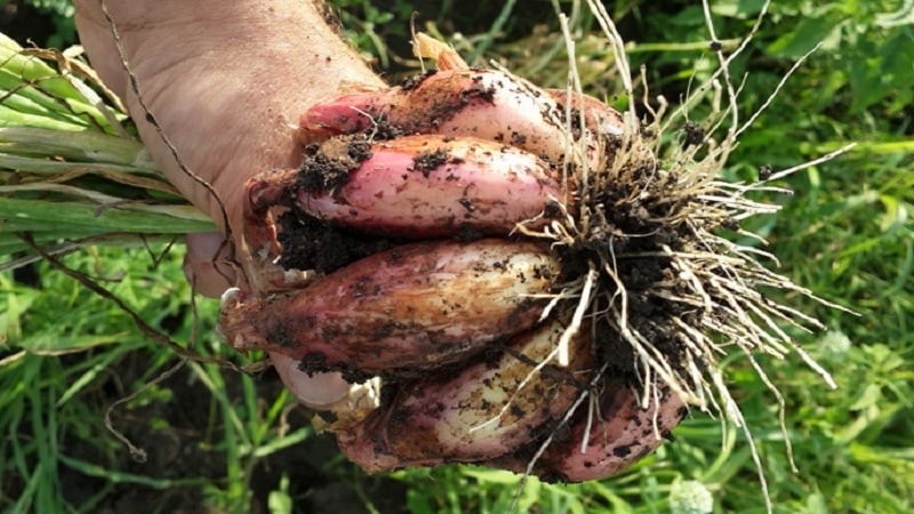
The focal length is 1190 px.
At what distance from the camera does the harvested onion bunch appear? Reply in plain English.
Looks like 29.6 centimetres.
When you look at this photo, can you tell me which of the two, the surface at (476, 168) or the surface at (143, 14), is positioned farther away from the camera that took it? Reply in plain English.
The surface at (143, 14) lies farther out.
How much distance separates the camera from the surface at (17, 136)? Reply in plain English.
Estimated at 37.3 centimetres.
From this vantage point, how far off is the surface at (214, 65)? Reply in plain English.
The surface at (214, 65) sits about 35.9 centimetres away.
